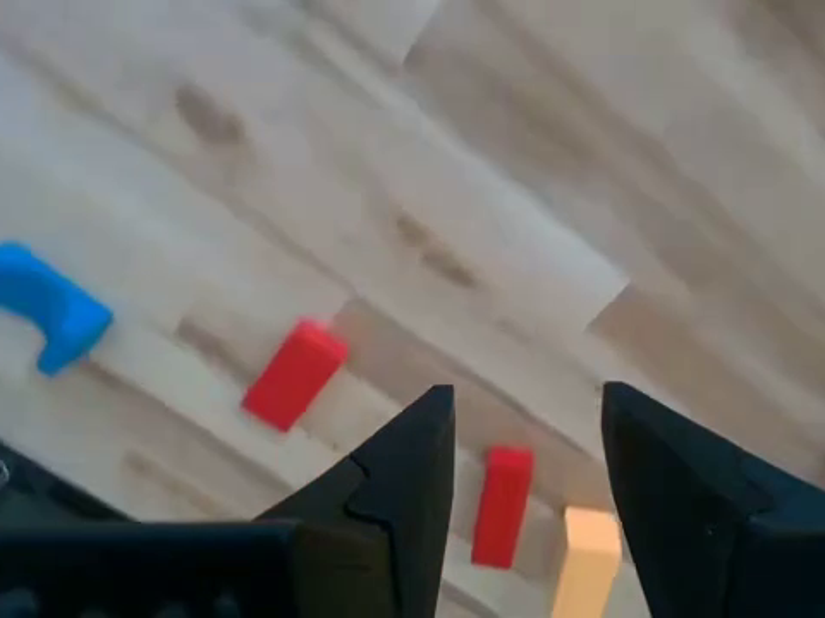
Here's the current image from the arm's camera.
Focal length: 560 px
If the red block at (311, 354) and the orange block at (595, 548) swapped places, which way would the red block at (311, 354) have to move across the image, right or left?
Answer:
right
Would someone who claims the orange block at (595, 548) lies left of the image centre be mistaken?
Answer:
yes
